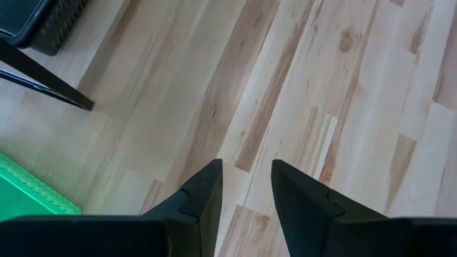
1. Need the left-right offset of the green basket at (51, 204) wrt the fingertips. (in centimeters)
Left: 17.0 cm
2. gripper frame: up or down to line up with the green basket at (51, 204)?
Down
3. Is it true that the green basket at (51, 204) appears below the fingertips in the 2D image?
Yes
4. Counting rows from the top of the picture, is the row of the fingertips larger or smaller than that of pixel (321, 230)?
Smaller
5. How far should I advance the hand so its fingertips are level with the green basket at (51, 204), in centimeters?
7.2 cm
